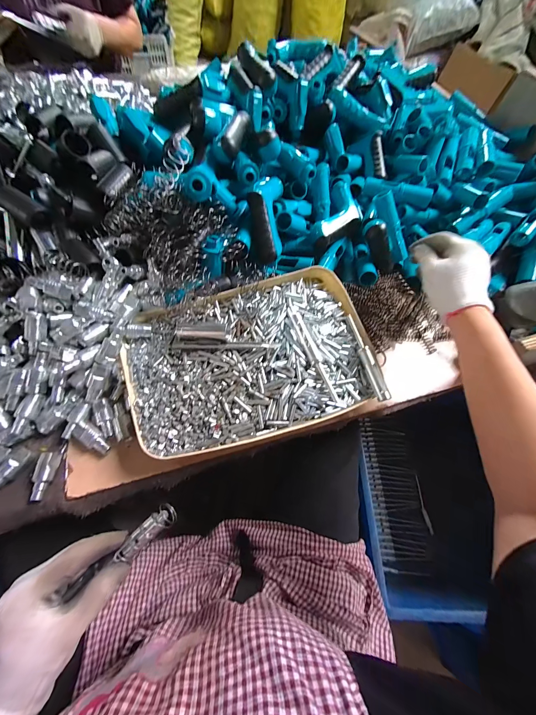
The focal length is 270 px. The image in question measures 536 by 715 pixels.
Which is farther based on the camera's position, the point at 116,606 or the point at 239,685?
the point at 116,606

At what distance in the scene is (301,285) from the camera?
438 millimetres

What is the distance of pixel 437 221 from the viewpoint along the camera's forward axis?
22.24 inches

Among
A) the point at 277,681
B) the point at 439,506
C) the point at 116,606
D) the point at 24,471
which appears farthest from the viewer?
the point at 439,506

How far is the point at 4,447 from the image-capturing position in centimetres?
33.9

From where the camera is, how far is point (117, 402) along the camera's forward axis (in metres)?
0.372

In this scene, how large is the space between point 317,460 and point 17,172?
27.37 inches

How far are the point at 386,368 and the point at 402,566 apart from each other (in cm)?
44.9

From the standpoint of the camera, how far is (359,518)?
1.678ft

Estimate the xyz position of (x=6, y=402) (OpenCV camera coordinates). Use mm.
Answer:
(-333, 57, 349)

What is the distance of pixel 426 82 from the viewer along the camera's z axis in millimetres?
745

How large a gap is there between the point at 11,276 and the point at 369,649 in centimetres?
75.4

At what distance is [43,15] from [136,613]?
4.444 feet

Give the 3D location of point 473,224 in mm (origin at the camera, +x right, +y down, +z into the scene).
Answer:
(398, -257, 533)

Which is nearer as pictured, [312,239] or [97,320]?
[97,320]

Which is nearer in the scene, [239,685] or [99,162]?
[239,685]

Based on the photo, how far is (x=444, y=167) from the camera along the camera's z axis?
0.570 m

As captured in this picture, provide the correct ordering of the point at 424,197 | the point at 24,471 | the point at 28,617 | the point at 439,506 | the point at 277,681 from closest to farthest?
the point at 277,681, the point at 28,617, the point at 24,471, the point at 424,197, the point at 439,506

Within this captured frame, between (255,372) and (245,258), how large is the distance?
8.08 inches

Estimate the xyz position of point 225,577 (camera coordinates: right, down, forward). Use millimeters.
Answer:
(-65, 336, 419)

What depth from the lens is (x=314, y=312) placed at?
1.354 feet

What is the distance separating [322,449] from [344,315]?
27.5 centimetres

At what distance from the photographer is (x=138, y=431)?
317 mm
